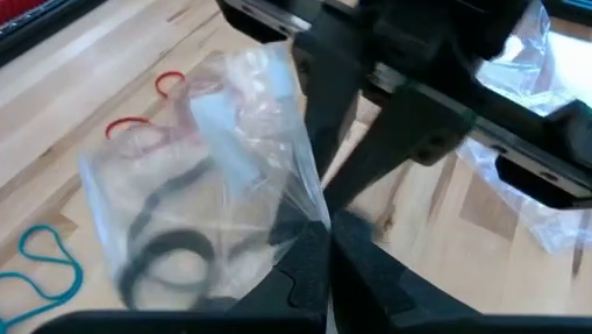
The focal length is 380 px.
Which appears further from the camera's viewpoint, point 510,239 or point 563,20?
point 563,20

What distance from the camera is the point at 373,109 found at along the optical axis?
386 mm

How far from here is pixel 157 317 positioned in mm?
34

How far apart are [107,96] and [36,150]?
8.8 centimetres

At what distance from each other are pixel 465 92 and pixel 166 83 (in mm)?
334

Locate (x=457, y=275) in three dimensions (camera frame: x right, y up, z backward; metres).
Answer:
(0.121, -0.081, -0.283)

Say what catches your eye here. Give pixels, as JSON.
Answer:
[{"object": "clear zip bag", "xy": [233, 137]}]

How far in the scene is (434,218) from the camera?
31.2 centimetres

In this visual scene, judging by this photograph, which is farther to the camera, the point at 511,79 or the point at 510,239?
the point at 511,79

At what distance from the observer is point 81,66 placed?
414 millimetres

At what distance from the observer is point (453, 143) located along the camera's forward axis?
0.452 ft

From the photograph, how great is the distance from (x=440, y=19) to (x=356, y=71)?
0.109 ft

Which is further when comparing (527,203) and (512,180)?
(527,203)

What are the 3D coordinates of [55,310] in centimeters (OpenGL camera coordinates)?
(-16.9, -10.0, -25.4)

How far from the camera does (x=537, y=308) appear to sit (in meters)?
0.27

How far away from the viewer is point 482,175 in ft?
1.12

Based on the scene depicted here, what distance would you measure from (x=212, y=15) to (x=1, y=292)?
374 mm

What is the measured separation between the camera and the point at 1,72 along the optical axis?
1.328 ft
